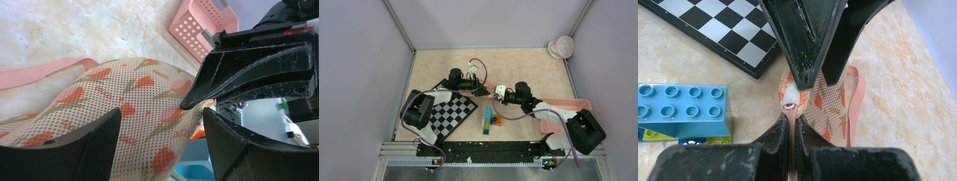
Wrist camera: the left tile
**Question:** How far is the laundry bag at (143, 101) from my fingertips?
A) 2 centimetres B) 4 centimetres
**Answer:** B

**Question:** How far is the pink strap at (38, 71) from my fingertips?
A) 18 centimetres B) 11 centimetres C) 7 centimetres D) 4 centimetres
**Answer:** A

